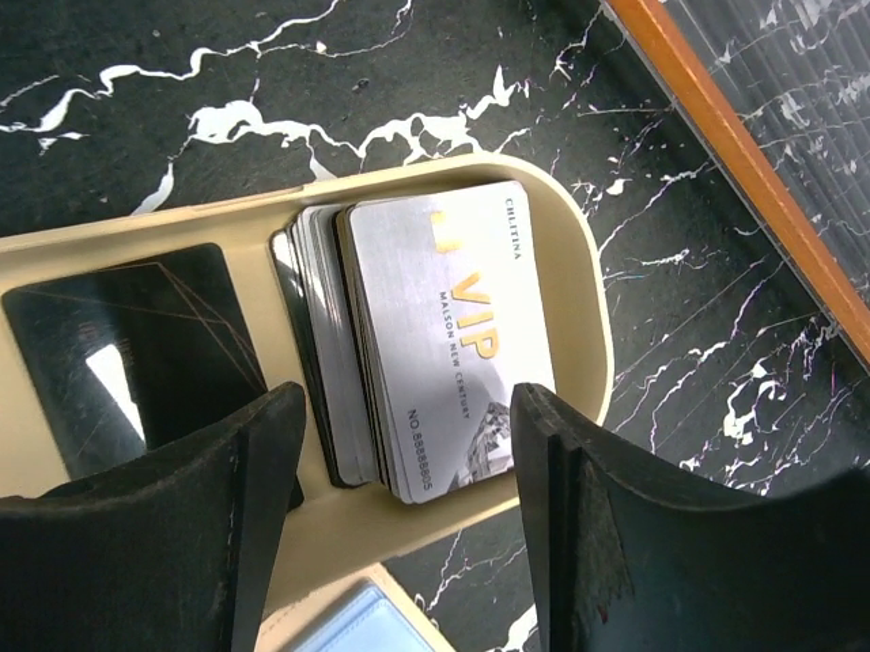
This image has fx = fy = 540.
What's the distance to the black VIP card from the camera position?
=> Approximately 5.8 inches.
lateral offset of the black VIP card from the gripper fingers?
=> Left by 2.9 inches.
